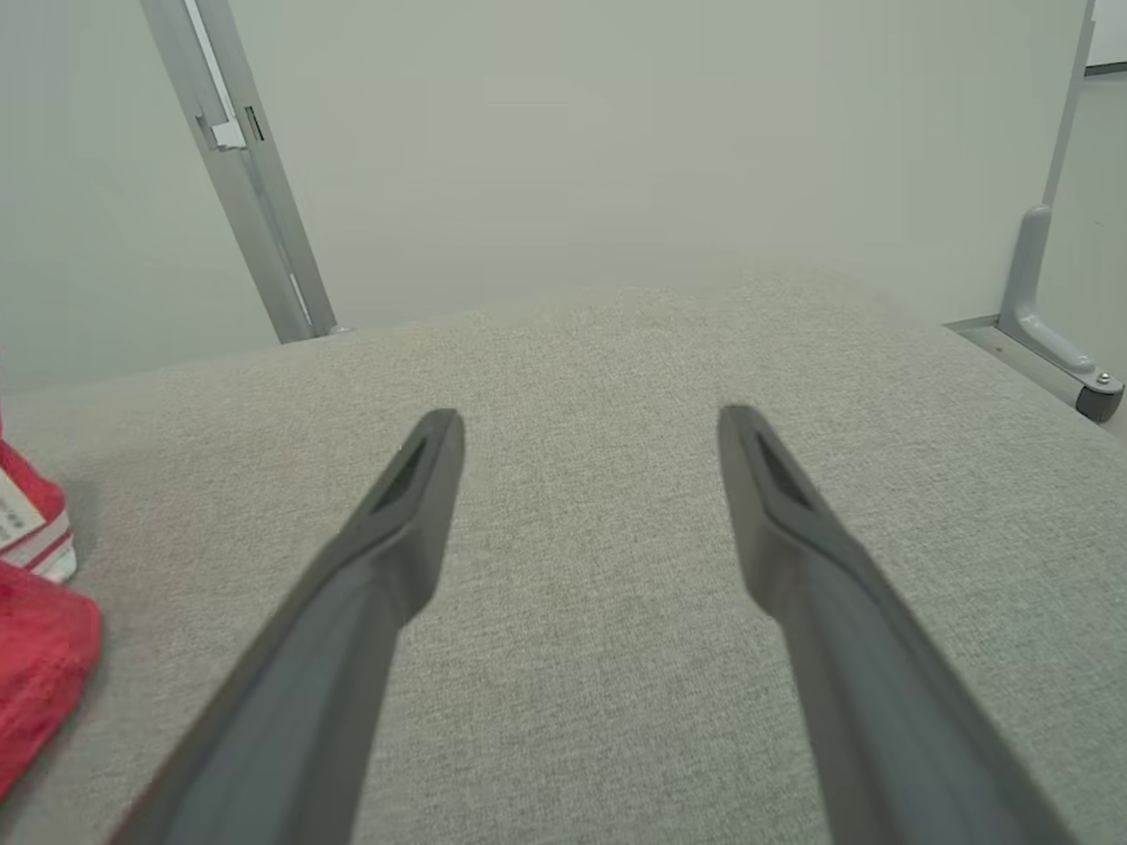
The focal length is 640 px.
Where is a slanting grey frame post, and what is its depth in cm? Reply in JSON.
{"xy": [247, 170], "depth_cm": 69.9}
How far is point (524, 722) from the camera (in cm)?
20.3
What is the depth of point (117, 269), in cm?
71.8
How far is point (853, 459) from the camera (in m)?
0.29
